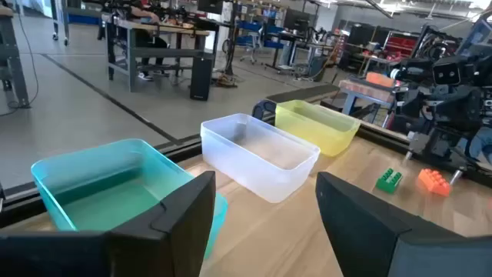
Relative to the hand, does the teal bin located at (101, 183) fall on the left or right?
Left
How far in the gripper's pointing direction does the teal bin located at (101, 183) lie beyond the fingertips? Use centimetres. A rough figure will do.
About 19 centimeters
Measure how far the green brick located at (388, 181) is from the gripper's fingertips. Use centimetres. A rough figure will do.
About 44 centimeters
